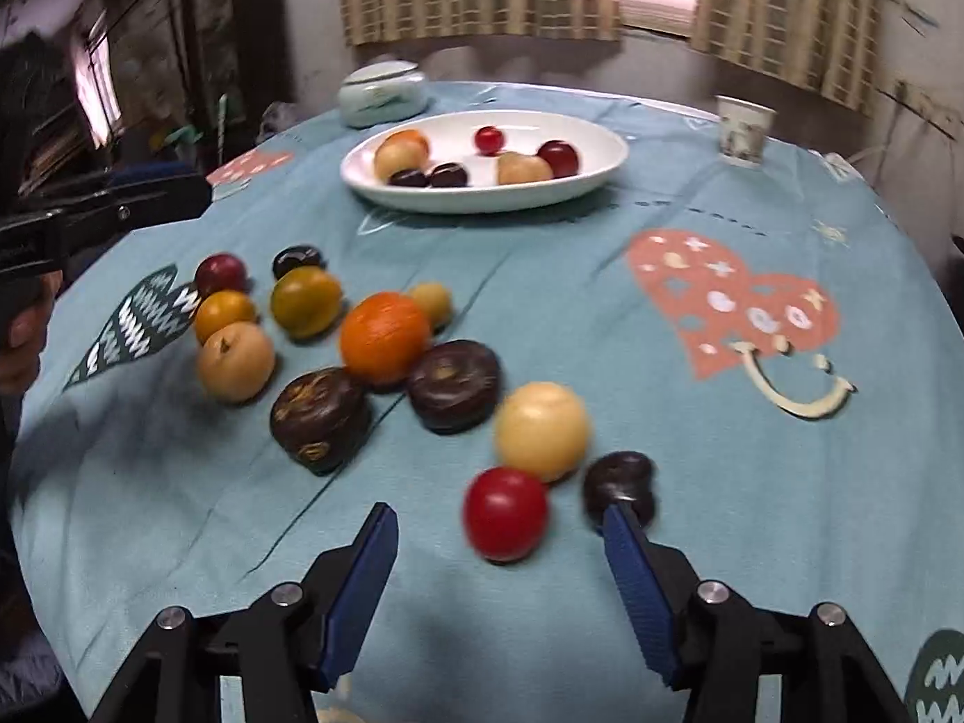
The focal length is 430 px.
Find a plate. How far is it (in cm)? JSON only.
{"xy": [602, 149], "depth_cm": 33.8}
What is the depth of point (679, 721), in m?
0.104
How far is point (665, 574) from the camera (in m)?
0.079
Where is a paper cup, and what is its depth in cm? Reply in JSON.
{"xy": [744, 124], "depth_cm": 34.9}
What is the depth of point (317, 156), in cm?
41.3
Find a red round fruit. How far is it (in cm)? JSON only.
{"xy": [505, 513], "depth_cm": 13.3}
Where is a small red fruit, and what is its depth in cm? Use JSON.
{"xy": [223, 272], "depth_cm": 23.1}
